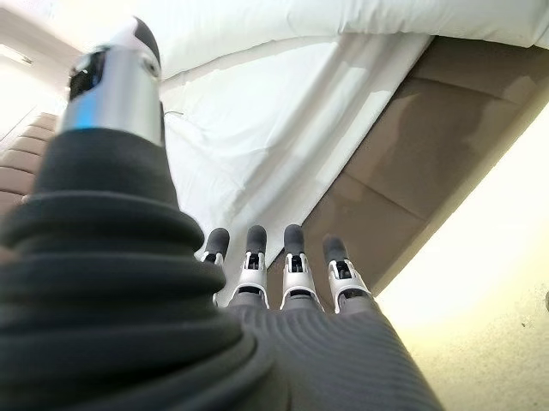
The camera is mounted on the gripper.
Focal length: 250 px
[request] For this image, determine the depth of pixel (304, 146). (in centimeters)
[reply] 46.9 centimeters.
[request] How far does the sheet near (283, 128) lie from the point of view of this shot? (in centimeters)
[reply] 44.6 centimeters.
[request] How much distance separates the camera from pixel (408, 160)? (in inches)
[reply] 17.0 inches.
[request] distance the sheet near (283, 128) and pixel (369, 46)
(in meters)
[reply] 0.185 meters.
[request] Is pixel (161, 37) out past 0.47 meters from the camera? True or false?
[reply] True.
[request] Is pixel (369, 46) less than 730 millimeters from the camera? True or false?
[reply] True.
